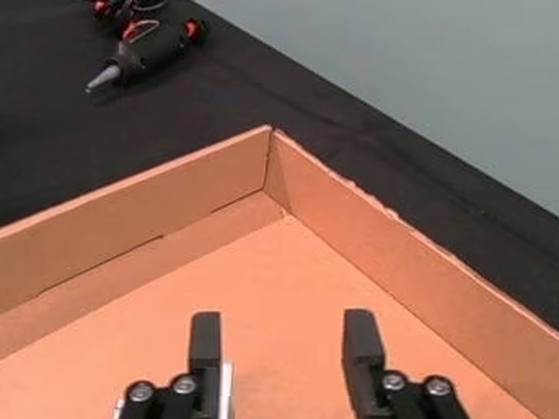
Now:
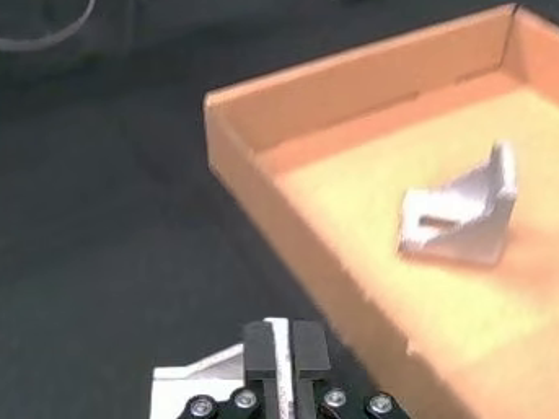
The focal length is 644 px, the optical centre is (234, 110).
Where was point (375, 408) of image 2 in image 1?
on the gripper
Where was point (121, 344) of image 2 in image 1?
out of view
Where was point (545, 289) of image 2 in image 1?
out of view
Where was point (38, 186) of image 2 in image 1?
out of view
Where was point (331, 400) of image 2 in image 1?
out of view
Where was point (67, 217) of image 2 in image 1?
out of view
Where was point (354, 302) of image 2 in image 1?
out of view
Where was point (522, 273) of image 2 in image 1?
out of view
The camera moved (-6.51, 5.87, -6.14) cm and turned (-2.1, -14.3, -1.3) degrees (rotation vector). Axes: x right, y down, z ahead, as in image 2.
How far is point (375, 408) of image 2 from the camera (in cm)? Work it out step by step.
Same point in image 1: it moves with the camera, so can't triangulate
Estimated depth ~ 12.8 cm
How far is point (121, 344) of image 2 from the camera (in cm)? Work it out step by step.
Same point in image 1: out of view, so can't triangulate
Estimated depth ~ 24.1 cm
